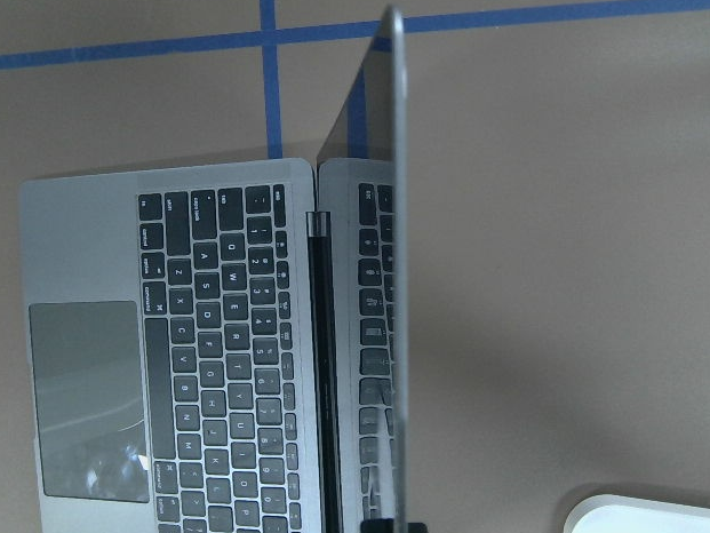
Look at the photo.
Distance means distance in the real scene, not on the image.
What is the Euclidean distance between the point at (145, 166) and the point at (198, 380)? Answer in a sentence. A straight line from the point at (145, 166) to the point at (198, 380) would be 151 mm long.
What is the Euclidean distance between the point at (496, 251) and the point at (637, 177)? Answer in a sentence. A straight line from the point at (496, 251) to the point at (637, 177) would be 98 mm long.
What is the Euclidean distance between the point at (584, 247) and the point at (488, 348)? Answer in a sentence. A straight line from the point at (584, 247) to the point at (488, 348) would be 89 mm long.
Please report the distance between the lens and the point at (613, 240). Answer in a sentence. In this image, the depth of the point at (613, 240) is roughly 339 mm.
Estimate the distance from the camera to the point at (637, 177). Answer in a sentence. From the viewpoint of this photo, the point at (637, 177) is 336 mm away.
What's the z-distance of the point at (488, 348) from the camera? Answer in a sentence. In this image, the depth of the point at (488, 348) is roughly 348 mm.
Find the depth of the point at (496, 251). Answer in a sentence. In this image, the depth of the point at (496, 251) is roughly 345 mm.
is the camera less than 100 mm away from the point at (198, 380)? No
